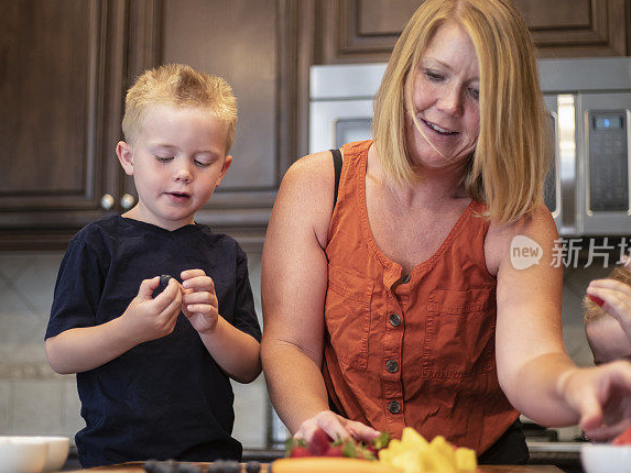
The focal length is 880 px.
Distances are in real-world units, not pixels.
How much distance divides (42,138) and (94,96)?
202 millimetres

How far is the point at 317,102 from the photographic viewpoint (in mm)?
2451

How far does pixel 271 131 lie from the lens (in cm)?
252

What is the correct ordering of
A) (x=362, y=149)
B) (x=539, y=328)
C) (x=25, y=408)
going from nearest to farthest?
(x=539, y=328) < (x=362, y=149) < (x=25, y=408)

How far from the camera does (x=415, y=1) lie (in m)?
2.50

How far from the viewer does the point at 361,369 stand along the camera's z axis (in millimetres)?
1282

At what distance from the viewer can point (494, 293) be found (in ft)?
4.29

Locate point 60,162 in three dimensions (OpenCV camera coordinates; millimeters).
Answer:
(-753, -219, 2595)

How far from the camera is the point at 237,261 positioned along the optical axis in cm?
137

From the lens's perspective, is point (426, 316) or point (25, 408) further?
point (25, 408)

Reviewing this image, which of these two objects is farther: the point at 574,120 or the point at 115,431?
the point at 574,120

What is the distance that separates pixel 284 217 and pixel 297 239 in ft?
0.14

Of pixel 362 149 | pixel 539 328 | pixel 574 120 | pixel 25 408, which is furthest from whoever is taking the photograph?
pixel 25 408

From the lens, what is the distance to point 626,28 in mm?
2440

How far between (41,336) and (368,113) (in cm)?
134

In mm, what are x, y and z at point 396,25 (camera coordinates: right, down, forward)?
(230, -595, 2496)

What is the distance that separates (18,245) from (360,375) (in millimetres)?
1650

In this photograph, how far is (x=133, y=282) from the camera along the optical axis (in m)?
1.26

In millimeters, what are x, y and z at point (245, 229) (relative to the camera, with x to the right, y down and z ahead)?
(-201, -20, 2514)

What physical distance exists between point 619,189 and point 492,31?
1285mm

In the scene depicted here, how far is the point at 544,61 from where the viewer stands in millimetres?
2403

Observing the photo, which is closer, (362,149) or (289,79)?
(362,149)

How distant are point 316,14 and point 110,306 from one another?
4.99 feet
